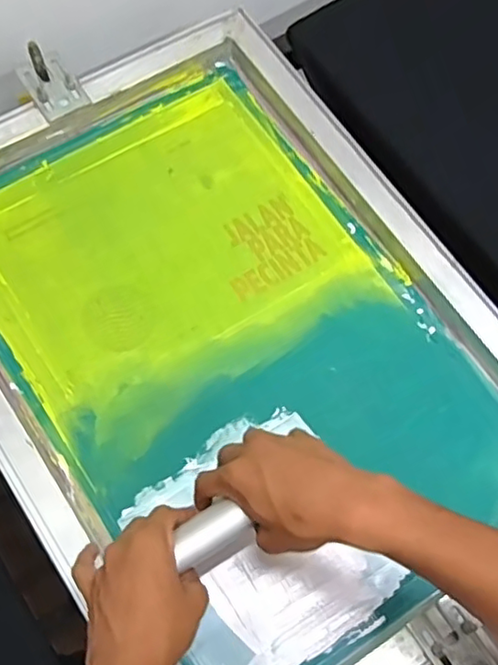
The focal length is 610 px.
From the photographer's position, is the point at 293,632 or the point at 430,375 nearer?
the point at 293,632

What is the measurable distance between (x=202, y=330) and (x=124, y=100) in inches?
10.96

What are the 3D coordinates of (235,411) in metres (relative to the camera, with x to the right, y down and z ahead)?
(-0.012, 0.077, 0.577)

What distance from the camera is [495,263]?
0.669m

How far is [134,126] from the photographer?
2.359 feet

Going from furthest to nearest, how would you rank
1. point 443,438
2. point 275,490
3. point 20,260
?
1. point 20,260
2. point 443,438
3. point 275,490

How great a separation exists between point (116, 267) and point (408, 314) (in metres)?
0.296

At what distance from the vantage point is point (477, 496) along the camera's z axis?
54.1cm

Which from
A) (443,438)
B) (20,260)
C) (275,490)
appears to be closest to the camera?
(275,490)

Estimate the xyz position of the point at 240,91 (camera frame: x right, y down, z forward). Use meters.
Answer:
(-0.008, -0.261, 0.744)

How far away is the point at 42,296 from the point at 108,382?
0.379 feet

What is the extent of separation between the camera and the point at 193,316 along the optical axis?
618mm

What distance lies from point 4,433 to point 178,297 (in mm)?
211

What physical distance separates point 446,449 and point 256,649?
24.9cm

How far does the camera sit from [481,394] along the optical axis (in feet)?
1.930

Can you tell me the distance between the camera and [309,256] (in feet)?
2.136

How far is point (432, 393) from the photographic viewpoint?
1.894ft

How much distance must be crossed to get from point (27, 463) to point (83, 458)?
0.049m

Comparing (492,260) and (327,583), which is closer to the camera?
(327,583)

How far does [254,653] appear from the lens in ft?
1.562

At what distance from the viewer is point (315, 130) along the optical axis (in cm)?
69.6

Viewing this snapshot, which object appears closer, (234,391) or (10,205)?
(234,391)

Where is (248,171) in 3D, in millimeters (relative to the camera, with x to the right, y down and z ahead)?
(0, -166, 700)
